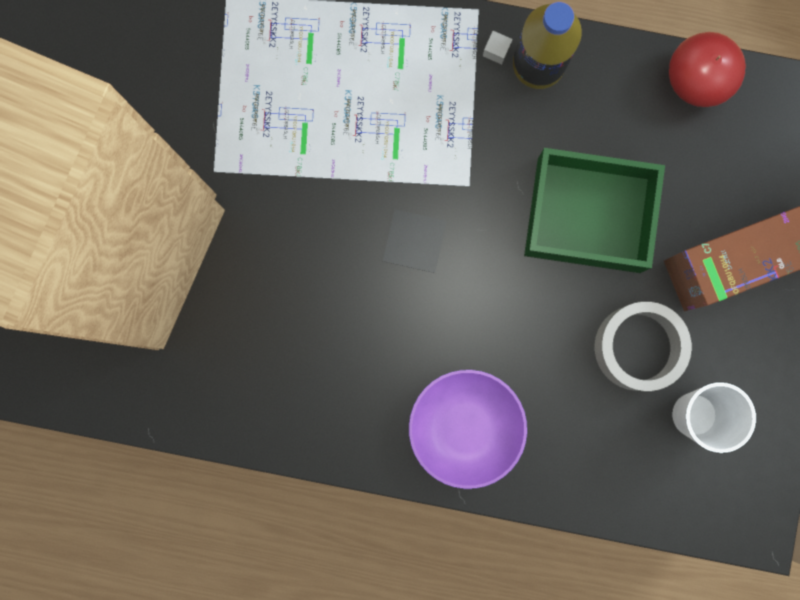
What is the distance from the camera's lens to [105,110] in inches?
30.38

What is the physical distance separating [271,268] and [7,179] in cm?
49.9

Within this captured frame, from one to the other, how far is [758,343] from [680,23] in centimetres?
104.9

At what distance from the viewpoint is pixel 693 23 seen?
82.67 inches

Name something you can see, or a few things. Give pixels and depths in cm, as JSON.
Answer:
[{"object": "bowl", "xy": [468, 429], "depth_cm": 122.9}, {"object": "block", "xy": [497, 47], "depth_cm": 124.3}]

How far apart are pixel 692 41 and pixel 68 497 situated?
141.8 centimetres

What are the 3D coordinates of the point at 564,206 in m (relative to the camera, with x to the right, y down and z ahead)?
(0.190, -0.108, 1.250)

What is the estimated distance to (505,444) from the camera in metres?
1.22

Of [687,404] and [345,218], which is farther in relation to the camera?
[345,218]

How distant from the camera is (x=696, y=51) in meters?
1.20

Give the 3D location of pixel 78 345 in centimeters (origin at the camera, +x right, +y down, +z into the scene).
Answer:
(-36.9, 5.2, 124.1)

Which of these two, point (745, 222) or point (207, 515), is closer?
point (745, 222)

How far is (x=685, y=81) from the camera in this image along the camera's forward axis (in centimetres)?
120.5

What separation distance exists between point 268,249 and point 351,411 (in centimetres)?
21.0

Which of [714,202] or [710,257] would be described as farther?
[714,202]

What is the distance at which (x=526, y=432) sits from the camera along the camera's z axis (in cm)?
120.1

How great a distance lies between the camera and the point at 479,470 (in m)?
1.22

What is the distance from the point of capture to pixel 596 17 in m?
2.10
